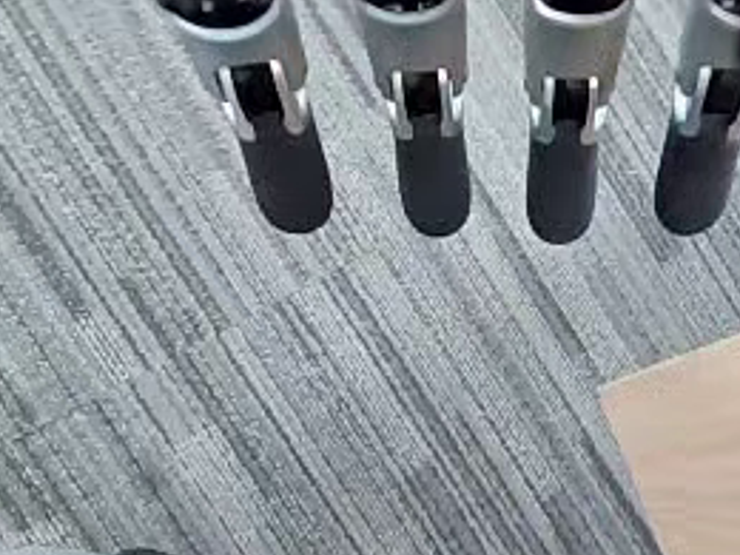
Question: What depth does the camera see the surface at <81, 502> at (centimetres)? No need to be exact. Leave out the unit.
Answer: 57

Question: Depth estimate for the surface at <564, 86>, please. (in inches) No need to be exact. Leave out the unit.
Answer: 6

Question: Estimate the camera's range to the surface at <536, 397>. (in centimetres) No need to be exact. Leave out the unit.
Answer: 65

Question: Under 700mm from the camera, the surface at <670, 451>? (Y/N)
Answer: Y.

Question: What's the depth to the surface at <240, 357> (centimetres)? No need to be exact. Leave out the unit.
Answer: 61

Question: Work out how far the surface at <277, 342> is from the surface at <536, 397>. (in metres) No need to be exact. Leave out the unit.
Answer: 0.20

